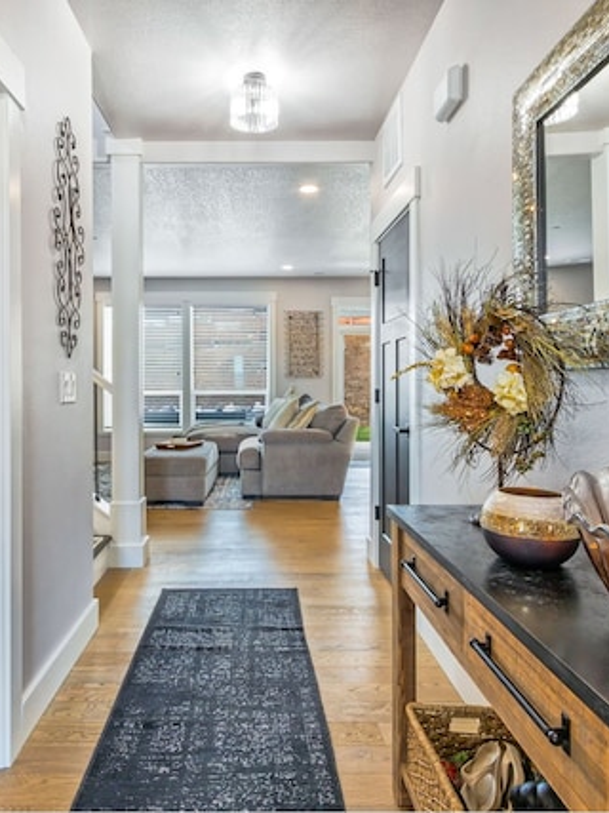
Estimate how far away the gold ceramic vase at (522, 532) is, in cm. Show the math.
Edges: (480, 527), (577, 527)
Physical size ≈ 18.8 cm
Apparent size = 577 - 480 = 97 px
Focal length ≈ 570 px
Distance = focal length × physical size / apparent size = 570 × 18.8 / 97 = 110.5 cm
